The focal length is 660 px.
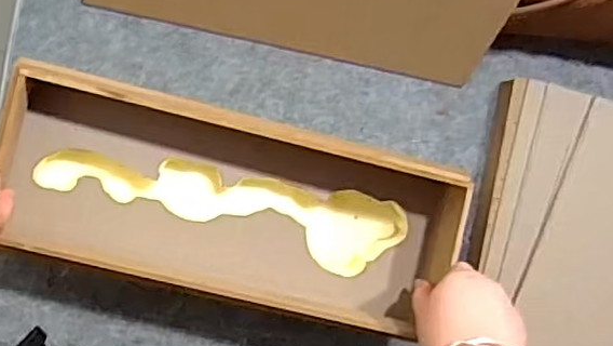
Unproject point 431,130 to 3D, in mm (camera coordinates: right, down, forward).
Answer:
(134, -47, 737)

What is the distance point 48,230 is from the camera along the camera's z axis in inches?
23.39

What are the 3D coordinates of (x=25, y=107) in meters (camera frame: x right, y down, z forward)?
(-0.257, -0.059, 0.577)

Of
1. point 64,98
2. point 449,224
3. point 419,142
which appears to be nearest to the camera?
point 64,98

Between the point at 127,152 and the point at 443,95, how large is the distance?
34.5 cm

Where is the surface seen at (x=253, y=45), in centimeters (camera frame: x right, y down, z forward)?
(-5.6, -13.3, 68.3)

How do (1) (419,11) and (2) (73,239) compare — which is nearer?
(2) (73,239)

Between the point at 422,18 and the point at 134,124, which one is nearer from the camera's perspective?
the point at 134,124

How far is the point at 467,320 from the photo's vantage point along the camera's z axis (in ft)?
1.84

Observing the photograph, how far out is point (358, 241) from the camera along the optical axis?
0.71 meters

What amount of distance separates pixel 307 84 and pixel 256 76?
56mm

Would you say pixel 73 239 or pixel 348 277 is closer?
pixel 73 239

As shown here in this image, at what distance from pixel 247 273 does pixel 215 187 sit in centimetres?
8.9

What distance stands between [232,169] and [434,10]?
261 mm

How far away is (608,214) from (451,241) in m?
0.23

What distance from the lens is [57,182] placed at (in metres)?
0.60

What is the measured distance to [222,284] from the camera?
0.62 m

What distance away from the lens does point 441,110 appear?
736 mm

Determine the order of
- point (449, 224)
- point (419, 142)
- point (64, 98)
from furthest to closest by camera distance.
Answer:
point (419, 142), point (449, 224), point (64, 98)

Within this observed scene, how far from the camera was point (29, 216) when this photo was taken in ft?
1.93

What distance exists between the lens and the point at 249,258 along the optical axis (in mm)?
649

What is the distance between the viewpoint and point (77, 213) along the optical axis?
60.7 cm

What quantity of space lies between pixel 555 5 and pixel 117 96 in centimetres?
43.4
